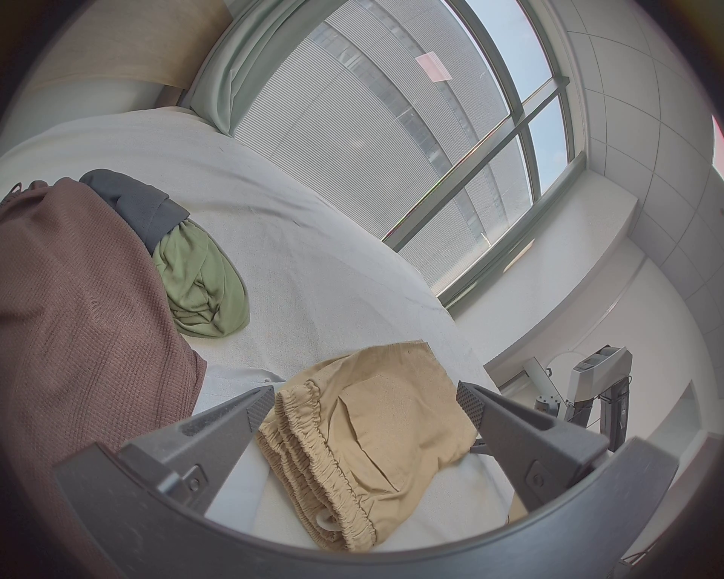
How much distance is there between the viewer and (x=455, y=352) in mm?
747

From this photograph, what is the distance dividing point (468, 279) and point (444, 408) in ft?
6.09

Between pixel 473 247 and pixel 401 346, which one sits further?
pixel 473 247

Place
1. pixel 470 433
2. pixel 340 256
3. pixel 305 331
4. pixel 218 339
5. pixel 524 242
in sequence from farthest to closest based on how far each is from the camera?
pixel 524 242
pixel 340 256
pixel 470 433
pixel 305 331
pixel 218 339

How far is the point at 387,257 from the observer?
110.9 centimetres

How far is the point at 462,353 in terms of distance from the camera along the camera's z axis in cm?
82.3

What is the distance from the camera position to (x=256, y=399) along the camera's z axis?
0.07m

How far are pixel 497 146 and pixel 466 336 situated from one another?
1.80 m

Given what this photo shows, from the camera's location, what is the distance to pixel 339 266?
507 mm

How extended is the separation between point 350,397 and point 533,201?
269.5 centimetres

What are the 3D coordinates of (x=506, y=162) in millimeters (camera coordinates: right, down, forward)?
(1258, -1108, 1260)

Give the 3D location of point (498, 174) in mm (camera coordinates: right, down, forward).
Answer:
(1181, -998, 1320)

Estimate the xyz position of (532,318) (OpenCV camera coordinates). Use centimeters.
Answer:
(167.7, 28.2, 152.5)

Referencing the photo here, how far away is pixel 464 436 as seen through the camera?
1.067 feet

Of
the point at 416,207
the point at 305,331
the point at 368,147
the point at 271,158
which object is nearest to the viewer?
the point at 305,331

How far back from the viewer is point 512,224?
1.78 m

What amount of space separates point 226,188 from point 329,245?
0.31 meters

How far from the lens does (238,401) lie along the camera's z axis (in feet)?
0.22

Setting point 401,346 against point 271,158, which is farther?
point 271,158

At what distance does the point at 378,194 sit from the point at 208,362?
4.520ft

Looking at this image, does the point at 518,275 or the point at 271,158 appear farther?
the point at 518,275

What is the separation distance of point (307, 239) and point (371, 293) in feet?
0.73

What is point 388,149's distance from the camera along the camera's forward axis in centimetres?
108.0
